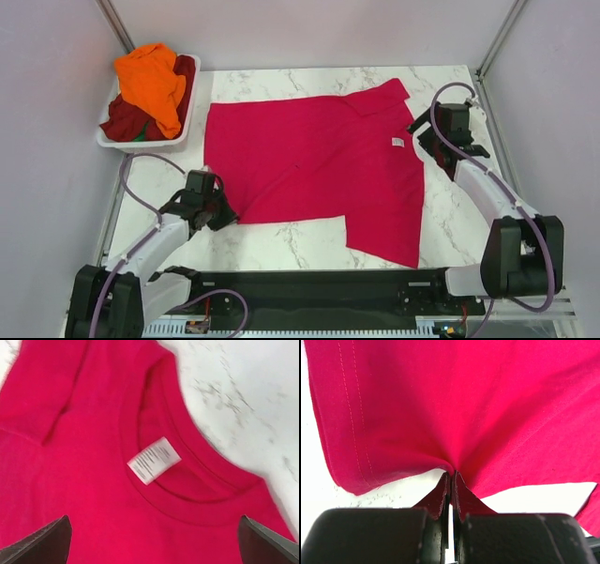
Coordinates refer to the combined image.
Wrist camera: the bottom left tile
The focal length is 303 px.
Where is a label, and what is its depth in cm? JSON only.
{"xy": [154, 461], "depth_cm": 28.3}
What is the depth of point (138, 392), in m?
0.288
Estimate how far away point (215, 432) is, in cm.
26.0
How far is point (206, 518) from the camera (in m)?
0.265
